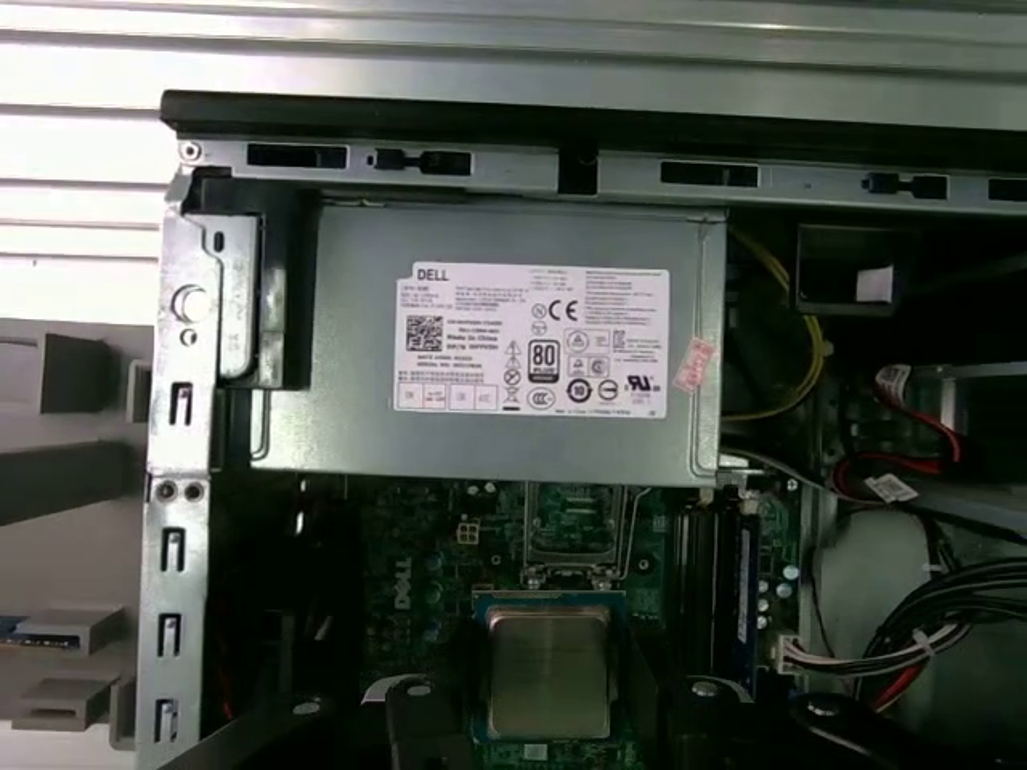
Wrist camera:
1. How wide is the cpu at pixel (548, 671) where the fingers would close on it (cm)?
That'd be about 2.8cm.
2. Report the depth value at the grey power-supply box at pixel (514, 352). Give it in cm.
18.0cm or so.
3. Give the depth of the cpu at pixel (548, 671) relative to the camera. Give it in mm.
149mm, roughly.
